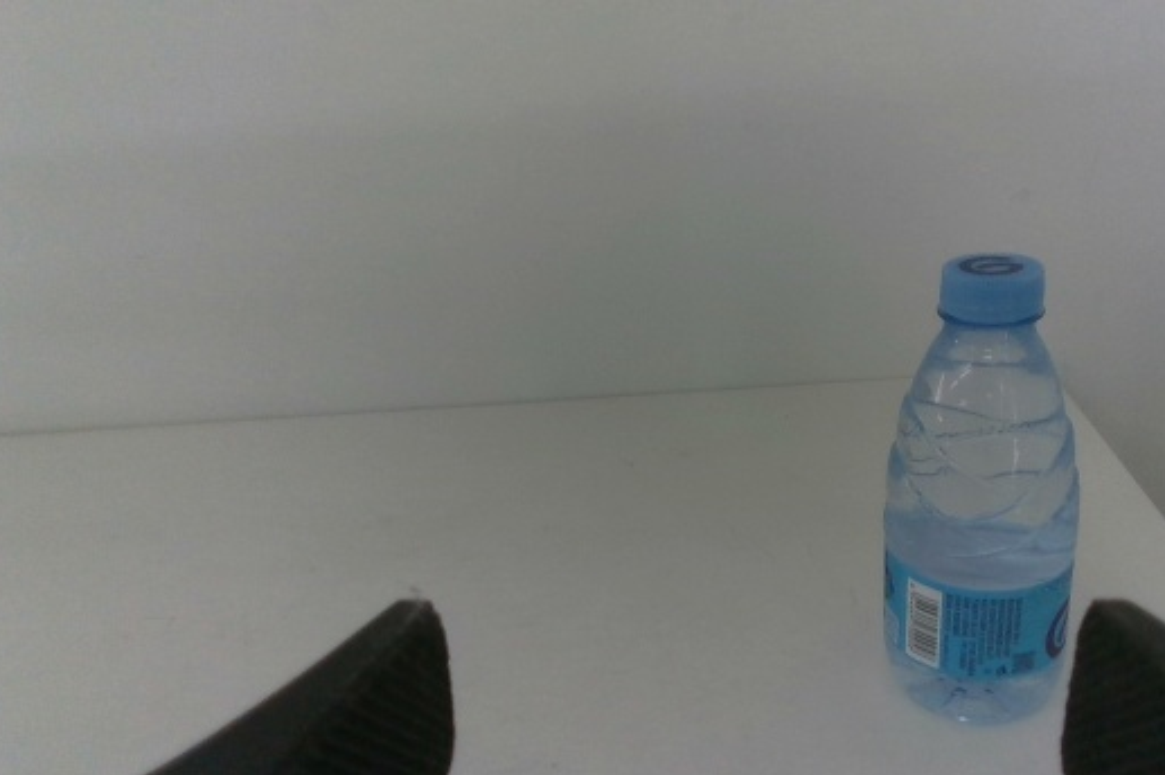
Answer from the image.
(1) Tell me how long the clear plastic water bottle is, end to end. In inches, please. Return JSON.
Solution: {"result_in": 6.5}
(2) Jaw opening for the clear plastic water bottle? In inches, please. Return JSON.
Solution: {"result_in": 2.4}
